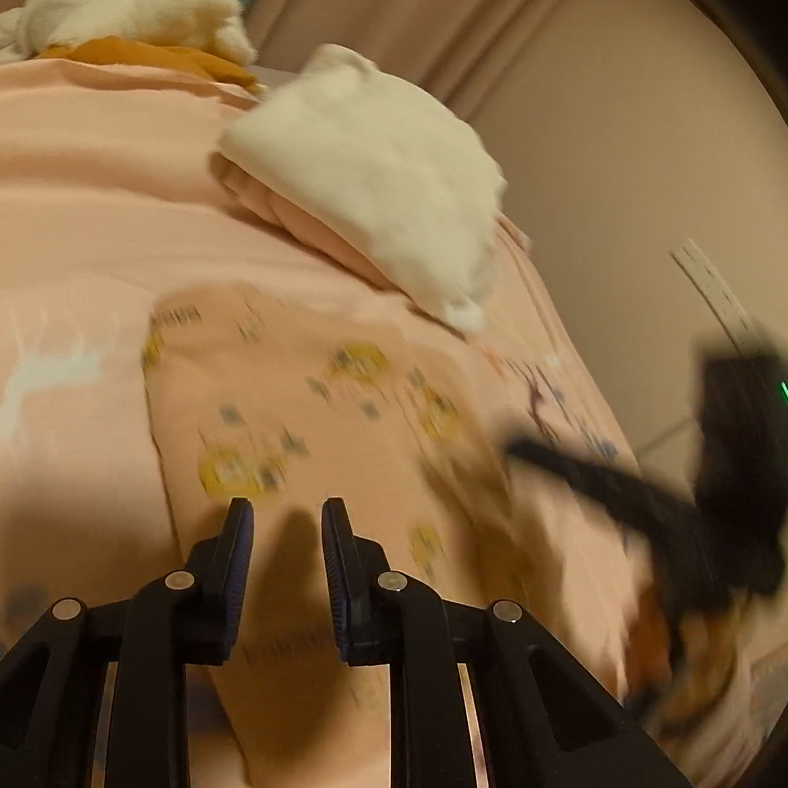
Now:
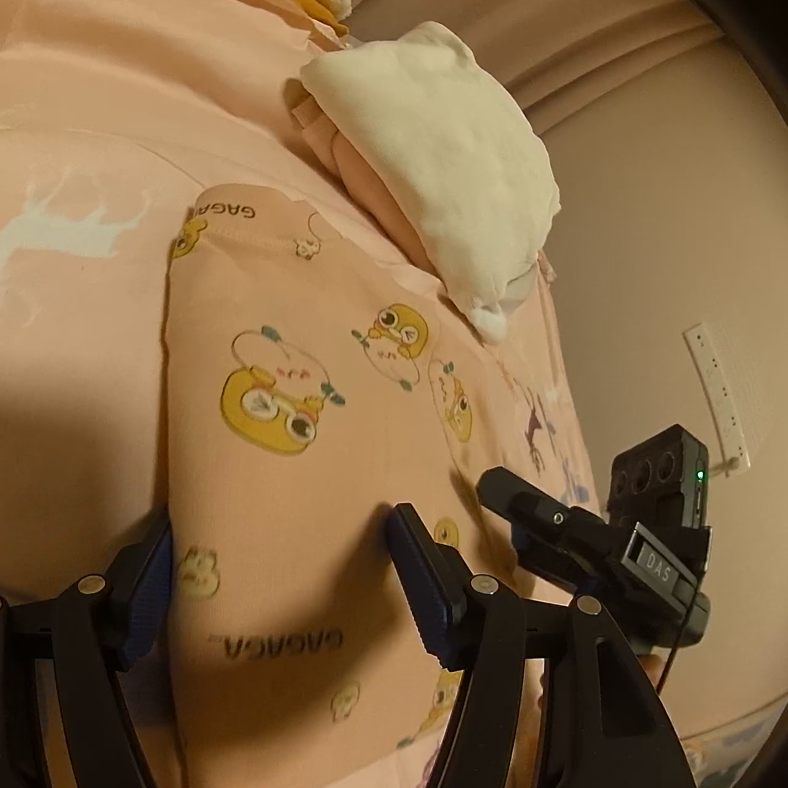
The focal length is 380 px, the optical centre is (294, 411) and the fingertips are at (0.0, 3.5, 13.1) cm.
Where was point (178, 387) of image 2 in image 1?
[171, 477]
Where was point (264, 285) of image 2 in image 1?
[220, 373]
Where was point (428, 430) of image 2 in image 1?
[400, 445]
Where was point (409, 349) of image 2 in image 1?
[369, 377]
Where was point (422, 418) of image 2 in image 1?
[392, 435]
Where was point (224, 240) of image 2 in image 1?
[180, 347]
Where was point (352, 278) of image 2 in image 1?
[299, 337]
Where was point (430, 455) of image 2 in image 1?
[404, 467]
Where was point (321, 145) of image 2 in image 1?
[259, 205]
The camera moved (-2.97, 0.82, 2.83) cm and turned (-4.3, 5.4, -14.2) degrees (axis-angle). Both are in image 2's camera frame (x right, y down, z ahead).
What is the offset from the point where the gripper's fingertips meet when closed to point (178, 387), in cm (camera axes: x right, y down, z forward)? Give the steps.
Match in image 1: (171, 477)
Lens distortion: too large to triangulate
Depth ~ 11.3 cm
Right of the camera = (x - centre x) * depth / focal length = (178 - 294) * 11.3 / 380 = -3.4 cm
Down from the camera = (y - centre y) * depth / focal length = (387 - 411) * 11.3 / 380 = -0.7 cm
From the fingertips = (right, down, depth) - fingertips = (-3.4, -0.7, 11.3) - (0.0, 3.5, 13.1) = (-3.4, -4.2, -1.8) cm
Would the fingertips close on that exact spot? no
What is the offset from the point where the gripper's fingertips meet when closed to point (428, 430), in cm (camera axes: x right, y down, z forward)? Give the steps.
Match in image 1: (400, 445)
Lens distortion: small
With the camera's turn undone = (400, 445) rotated by (4.3, -5.4, 14.2) degrees = (354, 436)
Shift in x = 354 - 428 = -74 px
Pixels from centre = 354 - 294 = 60 px
Depth = (focal length * move right - pixels from centre * move ahead) / shift = (380 * (-2.97) - 60 * 2.83) / (-74) = (-1128.6 - 169.8) / (-74) = -1298.4 / (-74) = 17.5 cm
Right of the camera ~ 6.5 cm
Down from the camera ~ 0.9 cm
From the fingertips = (right, down, depth) - fingertips = (6.5, 0.9, 17.5) - (0.0, 3.5, 13.1) = (6.5, -2.6, 4.4) cm
Would the fingertips close on that exact spot? no
